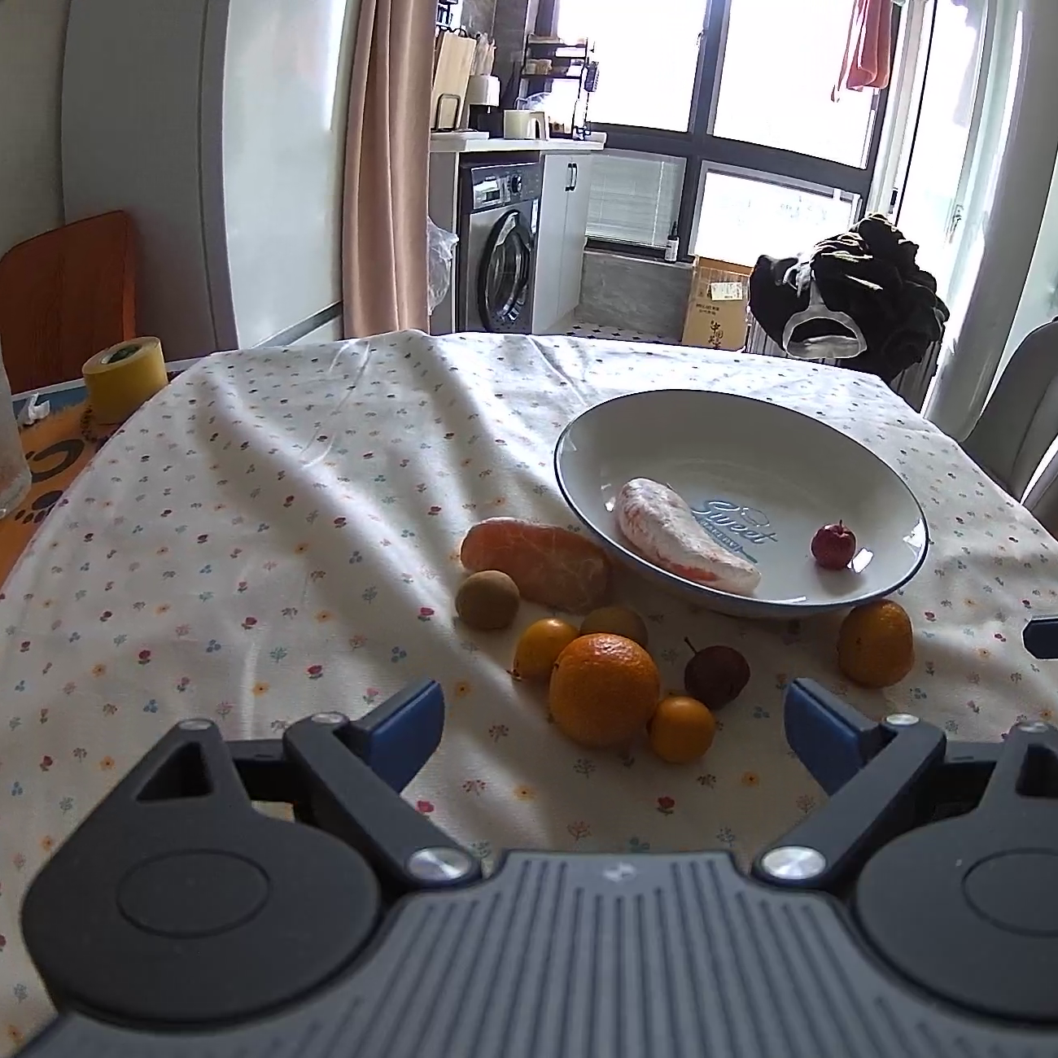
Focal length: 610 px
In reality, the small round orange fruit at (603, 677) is 4 centimetres wide.
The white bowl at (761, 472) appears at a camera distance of 38 centimetres.
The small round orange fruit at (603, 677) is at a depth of 20 centimetres.
